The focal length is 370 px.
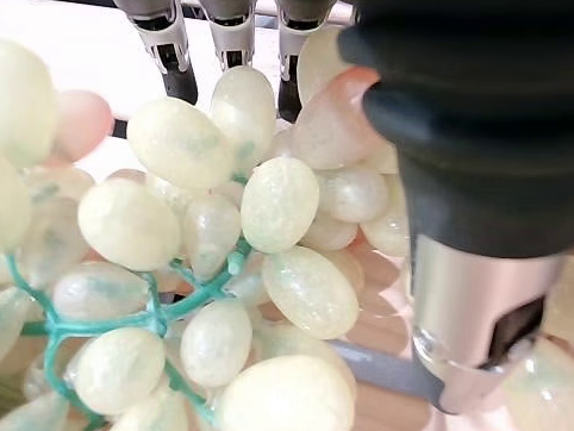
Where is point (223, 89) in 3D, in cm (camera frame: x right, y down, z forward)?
(-2.0, -3.9, 11.6)

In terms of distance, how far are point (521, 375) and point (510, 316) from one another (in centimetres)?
5.2

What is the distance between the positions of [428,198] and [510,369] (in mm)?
46

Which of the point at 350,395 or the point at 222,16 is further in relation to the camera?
the point at 222,16

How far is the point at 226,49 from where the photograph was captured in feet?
0.448

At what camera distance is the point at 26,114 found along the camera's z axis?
0.322 feet

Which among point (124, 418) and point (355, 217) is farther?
point (355, 217)

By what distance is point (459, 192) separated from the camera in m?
0.063

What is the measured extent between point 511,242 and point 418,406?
0.109 metres

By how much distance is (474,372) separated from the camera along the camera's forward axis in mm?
82

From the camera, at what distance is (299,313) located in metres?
0.102

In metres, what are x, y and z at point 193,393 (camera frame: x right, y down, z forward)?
(-0.026, 0.050, 0.103)

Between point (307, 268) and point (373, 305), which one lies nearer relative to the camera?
point (307, 268)

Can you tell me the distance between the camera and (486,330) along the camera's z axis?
0.076 meters

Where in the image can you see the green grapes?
(169,267)

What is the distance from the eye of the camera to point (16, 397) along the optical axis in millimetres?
123

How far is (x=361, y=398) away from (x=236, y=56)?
0.464 feet

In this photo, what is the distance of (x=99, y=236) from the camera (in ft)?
0.290
